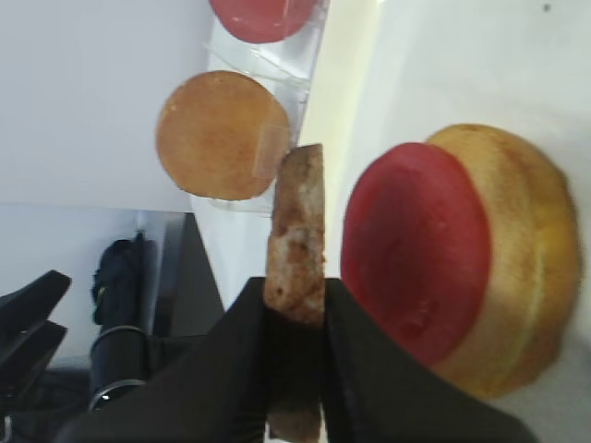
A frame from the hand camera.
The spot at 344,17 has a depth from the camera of 0.24 meters.
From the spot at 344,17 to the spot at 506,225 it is 0.16 meters.
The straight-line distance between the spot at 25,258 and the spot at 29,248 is 0.04 meters.
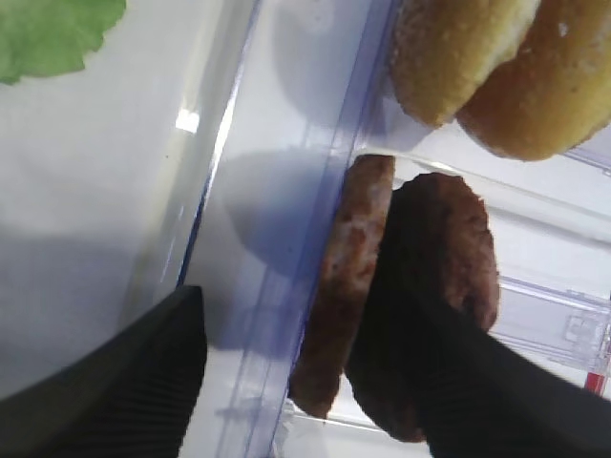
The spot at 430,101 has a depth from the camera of 0.15 meters.
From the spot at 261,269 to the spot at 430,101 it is 0.10 meters.
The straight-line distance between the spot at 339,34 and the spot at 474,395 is 0.18 meters.
